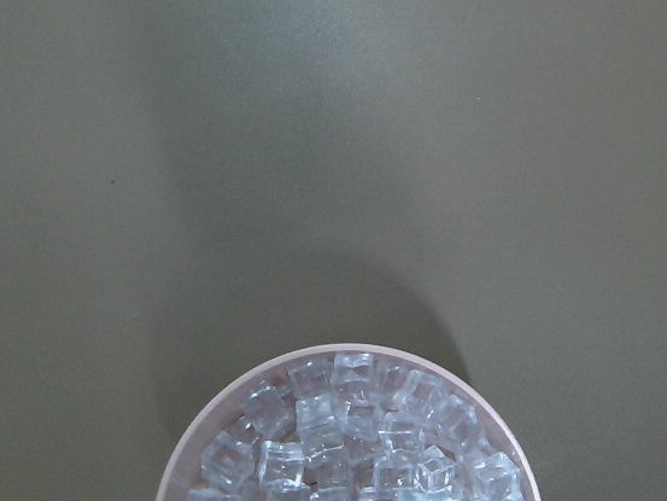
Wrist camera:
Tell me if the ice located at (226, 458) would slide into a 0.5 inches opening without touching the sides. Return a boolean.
False
